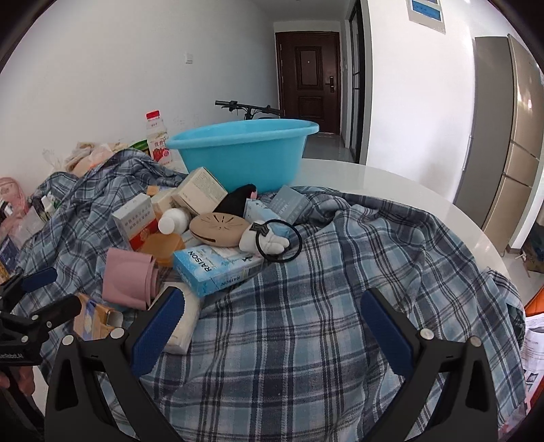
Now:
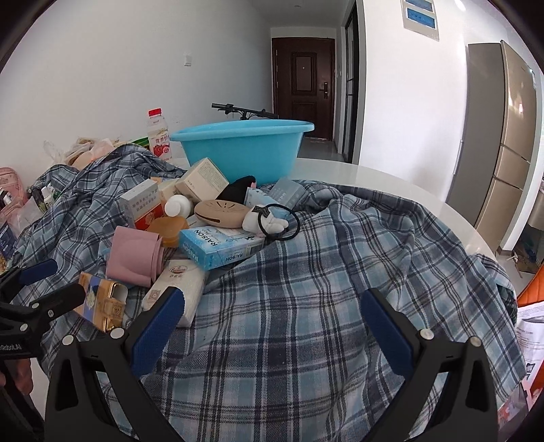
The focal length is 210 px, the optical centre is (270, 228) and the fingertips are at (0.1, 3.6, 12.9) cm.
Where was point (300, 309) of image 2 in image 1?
[299, 339]
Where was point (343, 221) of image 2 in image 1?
[350, 236]
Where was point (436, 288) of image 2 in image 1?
[445, 311]
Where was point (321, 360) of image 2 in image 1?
[318, 392]
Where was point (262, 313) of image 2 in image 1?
[258, 345]
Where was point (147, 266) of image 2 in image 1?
[141, 289]
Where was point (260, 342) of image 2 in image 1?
[256, 373]
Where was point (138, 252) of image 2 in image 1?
[132, 275]
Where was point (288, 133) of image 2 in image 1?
[290, 137]
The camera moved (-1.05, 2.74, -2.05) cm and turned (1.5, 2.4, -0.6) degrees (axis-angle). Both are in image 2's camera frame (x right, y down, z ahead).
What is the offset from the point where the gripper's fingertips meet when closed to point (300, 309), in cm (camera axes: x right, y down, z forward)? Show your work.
Same point in image 1: (299, 339)
Lens distortion: too large to triangulate
Estimated depth ≈ 18.6 cm
Right of the camera ≈ 2.9 cm
Down from the camera ≈ 7.7 cm
Offset = (right, down, depth) - fingertips = (2.9, 7.7, 18.6) - (0.1, 3.6, 12.9) = (2.8, 4.1, 5.7) cm
Between the fingers? no
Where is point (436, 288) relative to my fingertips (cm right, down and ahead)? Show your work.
Same point in image 1: (445, 311)
Lens distortion: too large to triangulate
Estimated depth ≈ 18.6 cm
Right of the camera ≈ 20.1 cm
Down from the camera ≈ 7.3 cm
Offset = (right, down, depth) - fingertips = (20.1, 7.3, 18.6) - (0.1, 3.6, 12.9) = (20.0, 3.7, 5.7) cm
Between the fingers? no
